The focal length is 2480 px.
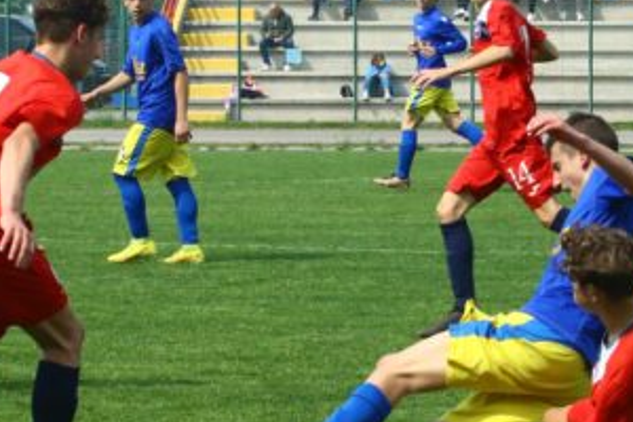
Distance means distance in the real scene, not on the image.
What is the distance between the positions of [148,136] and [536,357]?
901cm

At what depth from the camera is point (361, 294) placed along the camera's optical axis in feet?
49.0

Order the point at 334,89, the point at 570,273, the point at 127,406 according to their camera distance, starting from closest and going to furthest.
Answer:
the point at 570,273 → the point at 127,406 → the point at 334,89

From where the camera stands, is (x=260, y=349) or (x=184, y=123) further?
(x=184, y=123)

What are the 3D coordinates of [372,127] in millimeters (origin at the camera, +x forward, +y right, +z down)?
(38485, 866, -1292)

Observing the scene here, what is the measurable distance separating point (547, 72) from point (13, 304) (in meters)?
33.4

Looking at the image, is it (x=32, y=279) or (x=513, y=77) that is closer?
(x=32, y=279)

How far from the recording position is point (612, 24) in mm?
42014

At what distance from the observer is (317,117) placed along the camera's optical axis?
134 feet

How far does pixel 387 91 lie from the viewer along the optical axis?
4036 centimetres

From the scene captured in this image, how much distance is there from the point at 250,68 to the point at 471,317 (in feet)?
111

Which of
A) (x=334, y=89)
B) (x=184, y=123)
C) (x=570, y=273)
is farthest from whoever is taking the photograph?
(x=334, y=89)

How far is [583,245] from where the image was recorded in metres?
7.17

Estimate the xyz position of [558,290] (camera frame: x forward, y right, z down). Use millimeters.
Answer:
(7969, 774, 254)

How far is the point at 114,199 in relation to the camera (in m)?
23.7

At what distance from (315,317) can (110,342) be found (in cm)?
147

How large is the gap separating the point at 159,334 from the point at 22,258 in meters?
5.72

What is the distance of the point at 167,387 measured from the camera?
36.3ft

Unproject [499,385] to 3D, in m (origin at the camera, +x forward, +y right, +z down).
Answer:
(7.95, 0.58, 0.56)

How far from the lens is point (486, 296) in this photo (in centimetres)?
1485

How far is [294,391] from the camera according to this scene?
35.5ft

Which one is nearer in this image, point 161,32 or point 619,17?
point 161,32

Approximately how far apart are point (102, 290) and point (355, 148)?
712 inches
